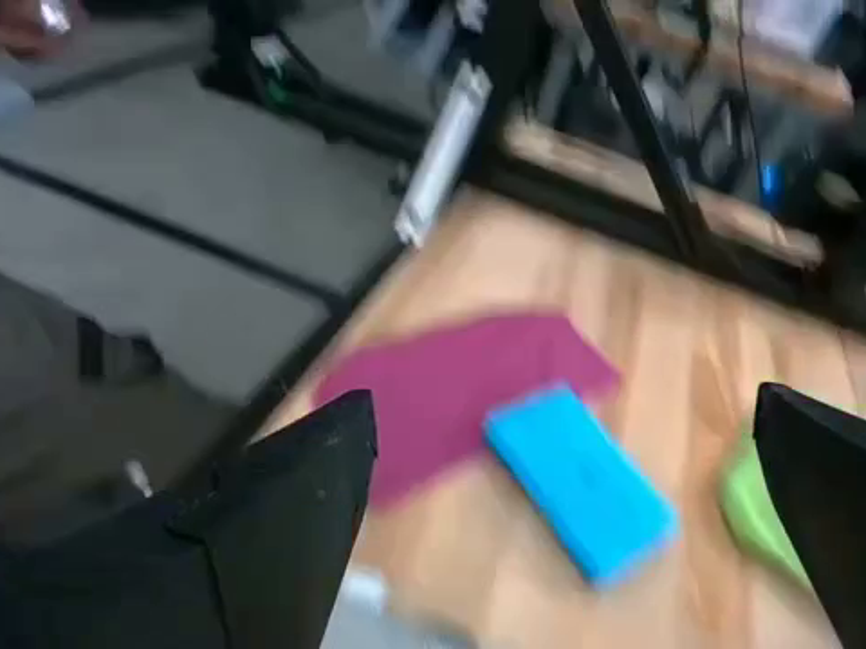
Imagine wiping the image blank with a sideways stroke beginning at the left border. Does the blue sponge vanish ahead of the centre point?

No.

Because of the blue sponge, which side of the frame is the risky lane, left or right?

Right.

